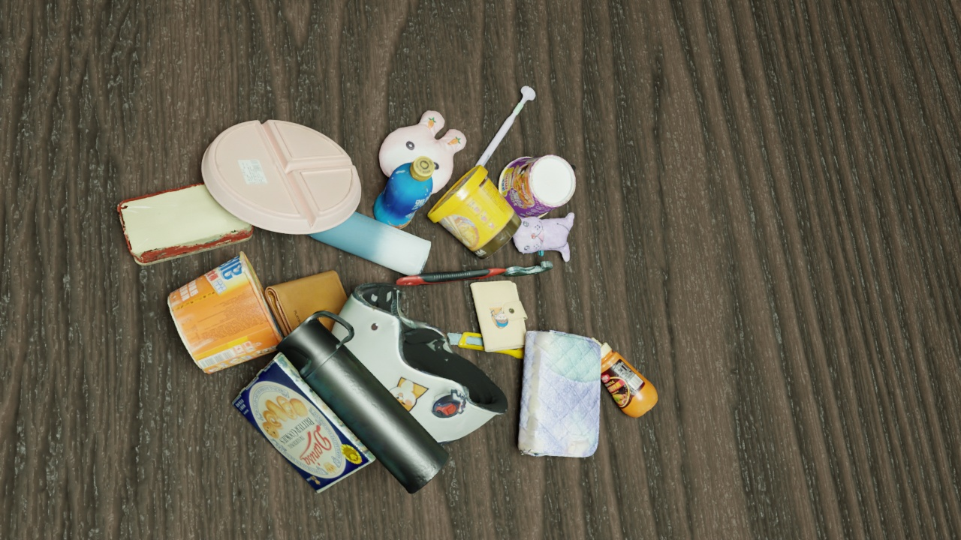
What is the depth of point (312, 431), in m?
0.903
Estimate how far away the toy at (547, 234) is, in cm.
115.6
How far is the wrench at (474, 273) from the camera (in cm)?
109.7
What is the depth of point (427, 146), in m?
1.104
